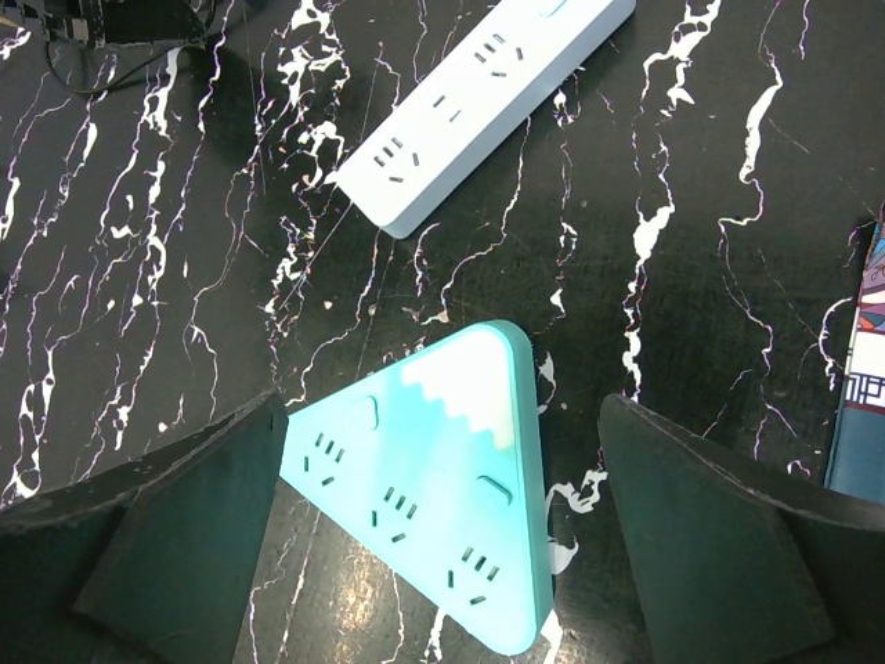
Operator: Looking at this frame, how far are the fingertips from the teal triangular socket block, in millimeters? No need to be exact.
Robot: 87 mm
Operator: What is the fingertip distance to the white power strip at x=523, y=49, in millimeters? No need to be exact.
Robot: 194 mm
